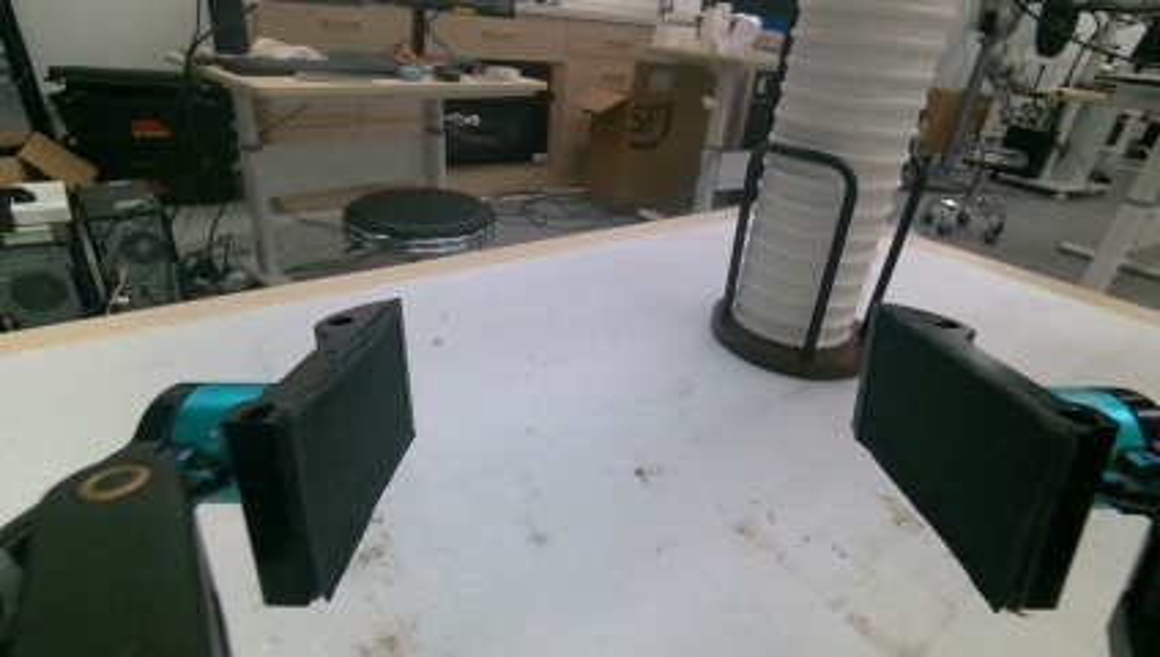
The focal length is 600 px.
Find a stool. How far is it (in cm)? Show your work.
Position in the image: (411, 223)
Opposite edges: (343, 223), (493, 223)
Span in the image = 493 - 343 = 150 px
Actual span ~ 29.8 cm
Distance from the camera = focal length * actual span / span in the image = 600 * 29.8 / 150 = 119.2 cm
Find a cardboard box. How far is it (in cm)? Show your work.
Position in the image: (649, 121)
Opposite edges: (644, 61), (644, 203)
Span in the image = 203 - 61 = 142 px
Actual span ~ 60.6 cm
Distance from the camera = focal length * actual span / span in the image = 600 * 60.6 / 142 = 256.1 cm
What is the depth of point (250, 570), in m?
0.209
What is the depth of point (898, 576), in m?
0.231
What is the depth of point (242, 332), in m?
0.351
